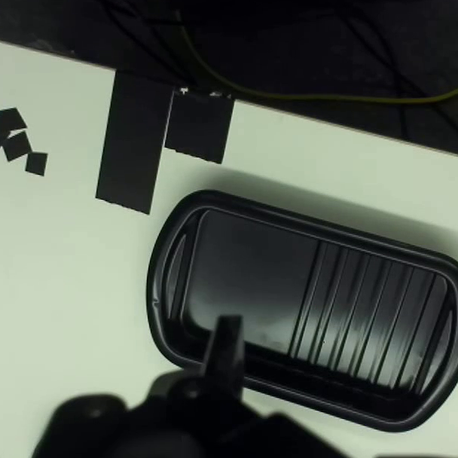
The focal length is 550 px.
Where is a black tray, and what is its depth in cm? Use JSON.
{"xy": [352, 301], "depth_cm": 44.7}
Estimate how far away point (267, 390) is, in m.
0.454
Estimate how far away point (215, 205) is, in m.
0.421
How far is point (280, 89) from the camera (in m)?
1.159
